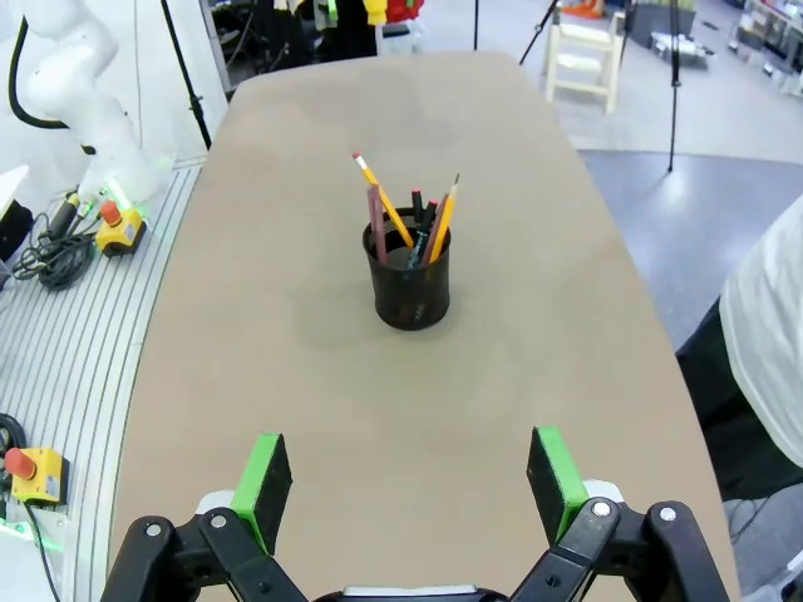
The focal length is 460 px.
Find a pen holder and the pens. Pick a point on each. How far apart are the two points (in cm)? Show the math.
Pen holder: at (409, 276), depth: about 41.0 cm
Pens: at (418, 206), depth: about 42.8 cm
Offset in the image plane: about 7.0 cm
Depth offset = 42.8 - 41.0 = 1.8 cm
Distance = sqrt(offset in the image plane^2 + depth offset^2) = sqrt(7.0^2 + 1.8^2) = 7.2 cm
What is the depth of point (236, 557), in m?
0.084
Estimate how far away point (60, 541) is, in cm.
45.9
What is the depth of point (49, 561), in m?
0.437
